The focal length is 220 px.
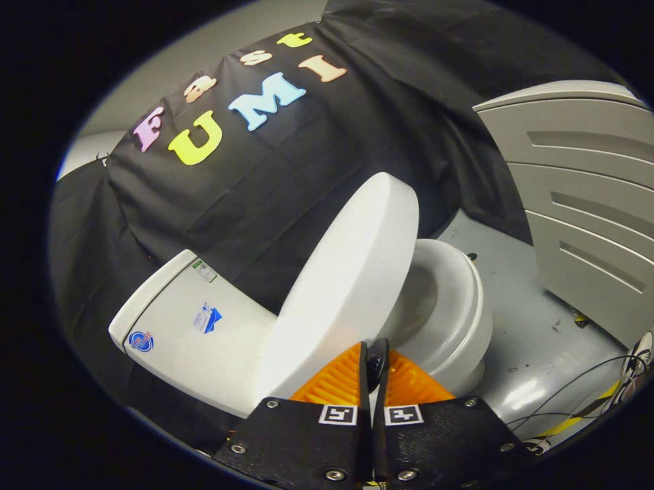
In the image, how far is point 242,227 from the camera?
1.06 m

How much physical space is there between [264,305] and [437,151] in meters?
1.38

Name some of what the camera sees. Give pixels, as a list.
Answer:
- seat (458, 306)
- lid (343, 271)

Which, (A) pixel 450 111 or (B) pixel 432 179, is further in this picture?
(B) pixel 432 179

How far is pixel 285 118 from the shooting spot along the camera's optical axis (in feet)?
3.15

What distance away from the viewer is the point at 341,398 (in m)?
0.07

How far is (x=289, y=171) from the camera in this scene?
3.374 feet

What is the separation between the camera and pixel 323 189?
106.3 centimetres

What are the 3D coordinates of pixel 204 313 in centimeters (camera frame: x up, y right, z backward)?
(-16.8, -28.6, -41.4)

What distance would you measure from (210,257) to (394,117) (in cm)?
131.6

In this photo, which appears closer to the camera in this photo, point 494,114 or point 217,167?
point 494,114

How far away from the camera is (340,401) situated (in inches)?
2.85

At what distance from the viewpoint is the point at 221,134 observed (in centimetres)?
96.2

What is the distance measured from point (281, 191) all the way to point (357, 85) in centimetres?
84.5

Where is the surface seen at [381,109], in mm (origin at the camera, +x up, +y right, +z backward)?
(876, 251, -972)

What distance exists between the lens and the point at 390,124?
39.35 inches

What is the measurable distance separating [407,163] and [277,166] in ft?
2.26
